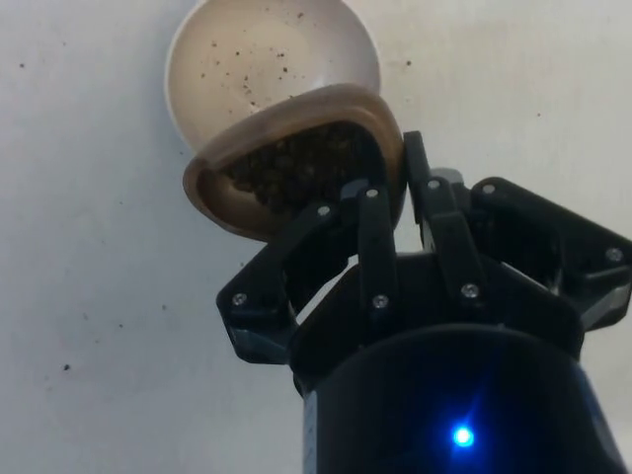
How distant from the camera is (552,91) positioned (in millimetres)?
399

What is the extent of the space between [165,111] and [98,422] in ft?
0.977

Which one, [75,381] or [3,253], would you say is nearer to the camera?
[3,253]

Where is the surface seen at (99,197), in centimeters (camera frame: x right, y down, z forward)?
(-14.8, -3.5, 41.0)

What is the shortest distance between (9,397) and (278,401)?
0.225m

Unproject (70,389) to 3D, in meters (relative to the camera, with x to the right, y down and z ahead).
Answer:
(-0.206, 0.118, 0.506)

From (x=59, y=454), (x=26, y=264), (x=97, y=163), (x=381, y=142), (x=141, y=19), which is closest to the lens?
(x=381, y=142)

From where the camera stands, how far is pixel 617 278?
15.2 centimetres

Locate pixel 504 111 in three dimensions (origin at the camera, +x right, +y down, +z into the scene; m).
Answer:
(0.124, -0.091, 0.403)

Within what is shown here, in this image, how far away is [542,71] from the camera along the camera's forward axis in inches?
15.41

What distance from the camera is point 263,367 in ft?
1.690

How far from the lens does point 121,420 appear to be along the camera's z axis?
533mm

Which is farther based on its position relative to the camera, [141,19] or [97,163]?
[97,163]

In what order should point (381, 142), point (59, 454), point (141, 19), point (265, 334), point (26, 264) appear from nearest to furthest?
1. point (265, 334)
2. point (381, 142)
3. point (141, 19)
4. point (26, 264)
5. point (59, 454)

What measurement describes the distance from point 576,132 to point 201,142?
0.836 feet

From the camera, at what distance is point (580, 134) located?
419mm

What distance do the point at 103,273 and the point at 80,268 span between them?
1.6 cm

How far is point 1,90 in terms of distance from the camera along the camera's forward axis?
1.195 feet

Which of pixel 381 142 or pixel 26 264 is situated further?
pixel 26 264

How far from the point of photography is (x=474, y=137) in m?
0.413

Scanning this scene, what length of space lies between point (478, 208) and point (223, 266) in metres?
0.299

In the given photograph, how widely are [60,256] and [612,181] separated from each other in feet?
1.324

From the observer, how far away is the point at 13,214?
1.349ft
